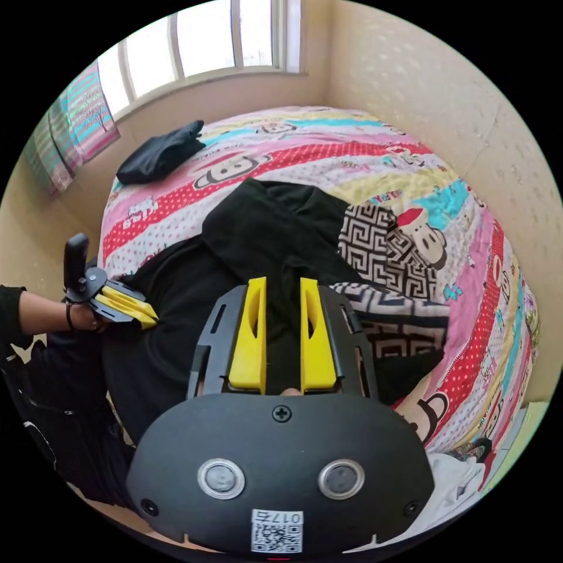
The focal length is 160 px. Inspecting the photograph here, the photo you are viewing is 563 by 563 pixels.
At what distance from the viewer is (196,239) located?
25.2cm

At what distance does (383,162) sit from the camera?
0.40 m

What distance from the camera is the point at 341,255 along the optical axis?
0.25 metres

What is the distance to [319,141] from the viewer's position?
1.402 ft

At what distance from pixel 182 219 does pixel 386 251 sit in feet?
1.33

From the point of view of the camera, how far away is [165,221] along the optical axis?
28.6cm

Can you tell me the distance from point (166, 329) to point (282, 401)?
0.778 ft

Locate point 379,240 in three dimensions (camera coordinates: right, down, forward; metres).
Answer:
(0.174, -0.084, 0.256)

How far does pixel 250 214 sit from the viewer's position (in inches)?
10.08

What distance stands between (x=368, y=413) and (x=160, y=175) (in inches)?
24.39

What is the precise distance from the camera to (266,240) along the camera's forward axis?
0.818 ft

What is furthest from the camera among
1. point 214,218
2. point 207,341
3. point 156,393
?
point 214,218

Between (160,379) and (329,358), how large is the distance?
9.53 inches

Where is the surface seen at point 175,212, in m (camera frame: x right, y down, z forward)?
(-0.239, -0.168, 0.298)

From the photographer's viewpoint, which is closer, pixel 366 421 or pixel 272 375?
pixel 366 421

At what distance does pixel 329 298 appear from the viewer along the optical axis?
0.10m

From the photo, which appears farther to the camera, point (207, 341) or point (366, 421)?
point (207, 341)

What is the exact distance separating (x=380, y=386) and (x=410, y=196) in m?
0.47

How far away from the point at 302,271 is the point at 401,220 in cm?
27.2

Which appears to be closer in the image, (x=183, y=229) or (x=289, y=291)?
(x=289, y=291)

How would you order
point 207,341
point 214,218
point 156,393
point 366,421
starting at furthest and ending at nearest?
1. point 214,218
2. point 156,393
3. point 207,341
4. point 366,421

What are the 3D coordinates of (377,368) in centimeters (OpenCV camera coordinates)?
(13.7, 11.5, 19.5)

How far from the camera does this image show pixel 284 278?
23.5cm
